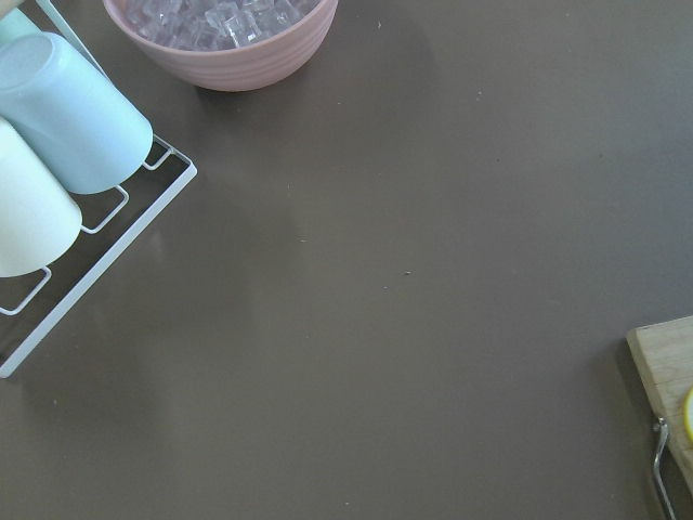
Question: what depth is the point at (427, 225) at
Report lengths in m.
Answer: Approx. 0.418 meters

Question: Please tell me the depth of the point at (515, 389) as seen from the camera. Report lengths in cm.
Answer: Approx. 37.1 centimeters

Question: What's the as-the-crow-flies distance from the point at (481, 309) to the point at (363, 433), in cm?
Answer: Approx. 13.0 centimeters

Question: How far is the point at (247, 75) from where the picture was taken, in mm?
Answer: Approx. 422 millimeters

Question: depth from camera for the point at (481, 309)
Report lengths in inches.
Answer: Approx. 15.4 inches

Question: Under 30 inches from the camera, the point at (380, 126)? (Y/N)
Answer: Y

